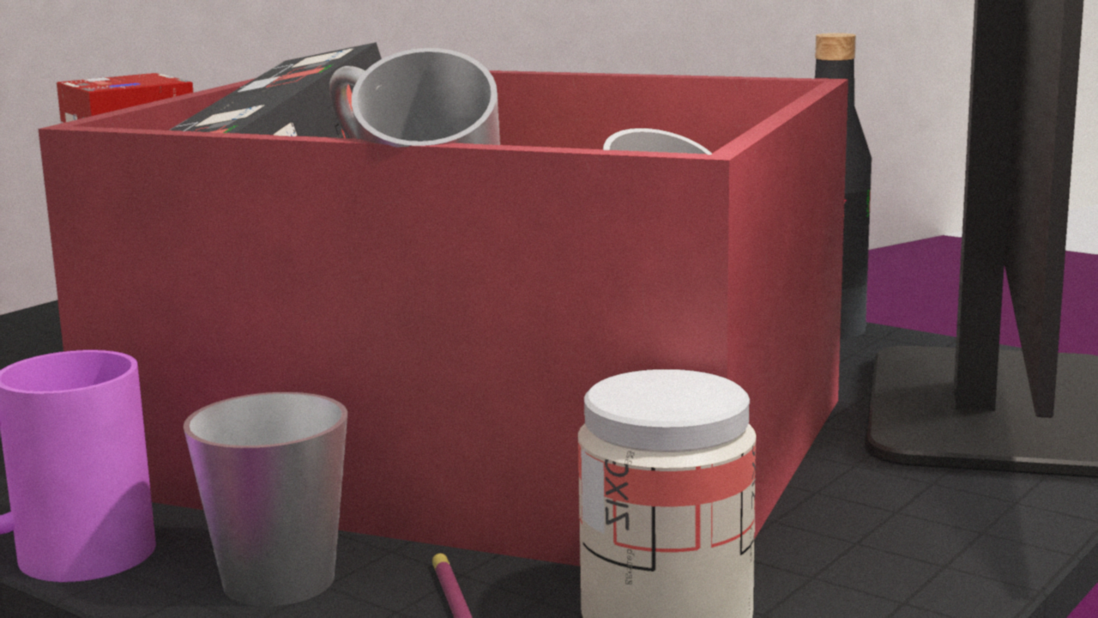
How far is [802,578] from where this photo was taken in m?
0.773

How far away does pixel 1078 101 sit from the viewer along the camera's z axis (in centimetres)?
567.5

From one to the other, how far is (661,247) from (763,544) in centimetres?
18.9

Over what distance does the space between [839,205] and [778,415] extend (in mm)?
189

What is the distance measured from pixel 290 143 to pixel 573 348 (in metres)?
0.185

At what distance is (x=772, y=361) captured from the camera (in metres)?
0.827

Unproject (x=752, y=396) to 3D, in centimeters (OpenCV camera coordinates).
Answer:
(10.7, 4.6, 78.9)

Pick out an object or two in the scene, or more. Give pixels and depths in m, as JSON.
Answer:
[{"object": "jar", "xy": [666, 497], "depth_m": 0.671}]

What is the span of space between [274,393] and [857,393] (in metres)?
0.438

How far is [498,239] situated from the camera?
759 mm

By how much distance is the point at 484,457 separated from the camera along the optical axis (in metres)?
0.797

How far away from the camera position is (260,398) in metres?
0.794

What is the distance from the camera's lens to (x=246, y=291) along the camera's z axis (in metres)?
0.824

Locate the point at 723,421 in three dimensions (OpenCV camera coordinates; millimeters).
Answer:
(78, 50, 673)

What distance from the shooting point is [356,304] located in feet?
2.626

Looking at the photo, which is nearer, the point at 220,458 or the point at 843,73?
the point at 220,458

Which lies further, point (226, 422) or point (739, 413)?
point (226, 422)

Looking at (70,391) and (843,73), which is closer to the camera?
(70,391)
